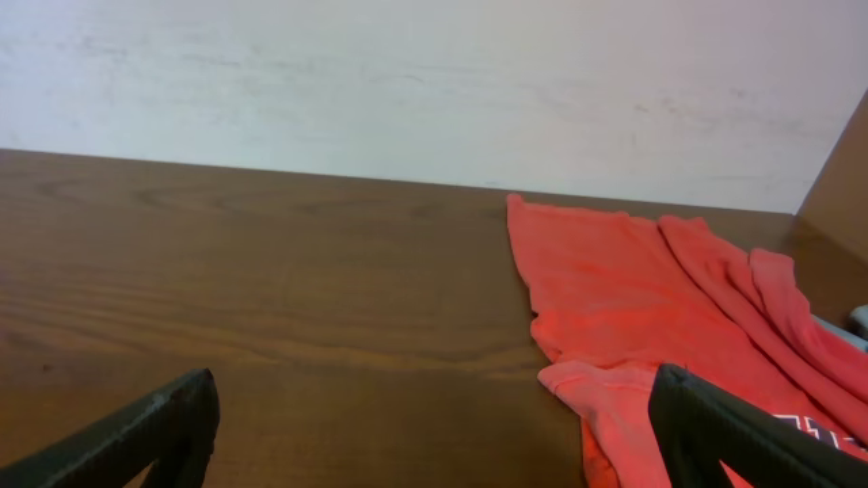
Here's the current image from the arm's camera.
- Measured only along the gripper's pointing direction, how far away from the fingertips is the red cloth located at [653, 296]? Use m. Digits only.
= 0.283
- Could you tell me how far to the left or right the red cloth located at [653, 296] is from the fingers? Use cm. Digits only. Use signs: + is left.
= -20.7
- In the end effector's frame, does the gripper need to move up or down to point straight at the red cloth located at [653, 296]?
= down
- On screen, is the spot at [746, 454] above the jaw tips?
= no
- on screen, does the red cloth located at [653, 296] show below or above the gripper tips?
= above
